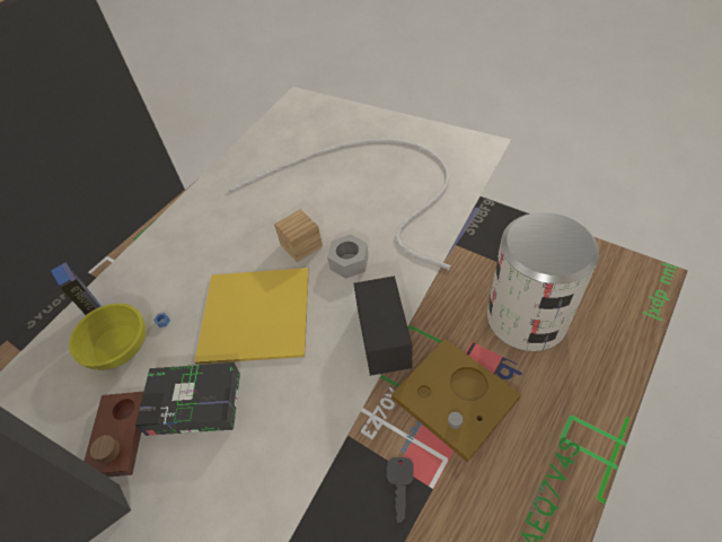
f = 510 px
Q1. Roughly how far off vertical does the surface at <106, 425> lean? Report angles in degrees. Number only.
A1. 90

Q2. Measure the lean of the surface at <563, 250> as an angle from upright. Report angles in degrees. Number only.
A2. 90

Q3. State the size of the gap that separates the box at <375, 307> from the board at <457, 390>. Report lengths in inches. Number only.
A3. 0.2

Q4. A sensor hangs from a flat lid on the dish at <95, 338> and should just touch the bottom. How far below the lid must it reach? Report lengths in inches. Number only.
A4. 0.9

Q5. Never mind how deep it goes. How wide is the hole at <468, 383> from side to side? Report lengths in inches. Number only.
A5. 1.3

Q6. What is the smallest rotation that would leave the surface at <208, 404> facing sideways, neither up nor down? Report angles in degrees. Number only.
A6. 90

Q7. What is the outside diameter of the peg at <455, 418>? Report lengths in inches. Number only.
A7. 0.5

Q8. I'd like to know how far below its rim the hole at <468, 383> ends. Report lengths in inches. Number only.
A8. 0.2

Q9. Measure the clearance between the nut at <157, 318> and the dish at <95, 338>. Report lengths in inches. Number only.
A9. 0.4

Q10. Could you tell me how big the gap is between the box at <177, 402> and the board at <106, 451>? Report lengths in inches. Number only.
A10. 0.2

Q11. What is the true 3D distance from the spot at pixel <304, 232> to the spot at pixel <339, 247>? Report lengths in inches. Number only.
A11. 1.6

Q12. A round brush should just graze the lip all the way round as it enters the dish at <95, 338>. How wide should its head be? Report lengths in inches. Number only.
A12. 2.5

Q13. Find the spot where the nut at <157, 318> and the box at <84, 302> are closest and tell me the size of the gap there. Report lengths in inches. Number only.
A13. 2.1

